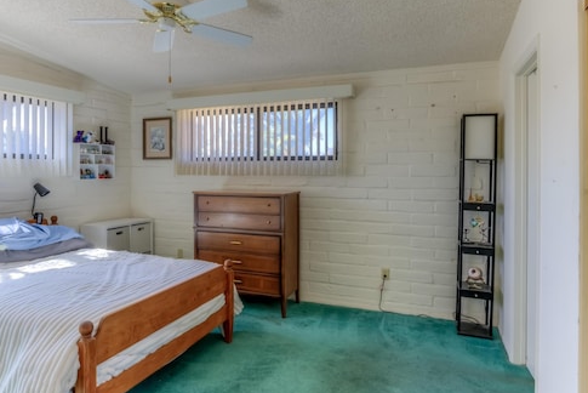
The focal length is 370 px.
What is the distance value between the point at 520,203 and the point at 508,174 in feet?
0.90

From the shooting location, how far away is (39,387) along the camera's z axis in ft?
5.14

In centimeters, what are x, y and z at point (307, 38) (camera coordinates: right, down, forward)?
(10, -123, 280)

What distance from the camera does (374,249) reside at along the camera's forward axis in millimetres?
3589

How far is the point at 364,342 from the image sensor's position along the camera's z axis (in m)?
2.92

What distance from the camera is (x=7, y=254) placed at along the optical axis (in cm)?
270

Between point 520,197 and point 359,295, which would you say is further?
point 359,295

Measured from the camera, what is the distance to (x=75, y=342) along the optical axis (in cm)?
163

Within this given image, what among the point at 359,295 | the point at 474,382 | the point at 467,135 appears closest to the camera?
the point at 474,382

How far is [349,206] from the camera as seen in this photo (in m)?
3.63

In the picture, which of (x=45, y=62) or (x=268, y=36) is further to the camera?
(x=45, y=62)

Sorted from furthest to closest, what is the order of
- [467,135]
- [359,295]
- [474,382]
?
[359,295] > [467,135] > [474,382]

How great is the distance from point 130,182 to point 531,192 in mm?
4092

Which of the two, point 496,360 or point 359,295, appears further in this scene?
point 359,295

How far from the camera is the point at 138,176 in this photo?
14.6 ft

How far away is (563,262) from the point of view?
5.26 feet

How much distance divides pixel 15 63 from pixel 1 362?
8.95ft

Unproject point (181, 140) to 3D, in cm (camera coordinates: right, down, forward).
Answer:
(-130, -65, 414)

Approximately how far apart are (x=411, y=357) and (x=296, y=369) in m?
0.83

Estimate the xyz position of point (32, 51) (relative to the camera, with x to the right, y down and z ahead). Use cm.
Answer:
(-236, -131, 312)

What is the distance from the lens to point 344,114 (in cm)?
354

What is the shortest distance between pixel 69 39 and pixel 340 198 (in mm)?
2761

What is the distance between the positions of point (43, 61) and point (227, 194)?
7.29ft
